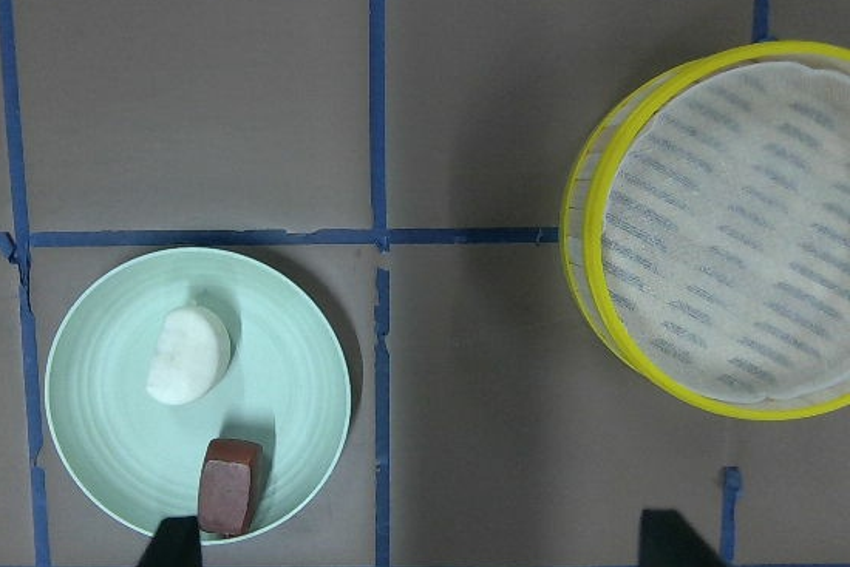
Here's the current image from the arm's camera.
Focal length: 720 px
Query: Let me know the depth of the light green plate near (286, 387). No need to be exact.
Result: 49 cm
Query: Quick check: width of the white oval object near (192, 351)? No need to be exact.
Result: 4 cm
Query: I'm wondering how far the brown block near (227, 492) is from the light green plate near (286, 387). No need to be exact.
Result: 8 cm
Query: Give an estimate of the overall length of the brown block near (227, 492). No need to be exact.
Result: 6 cm
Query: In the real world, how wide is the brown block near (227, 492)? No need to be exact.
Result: 4 cm
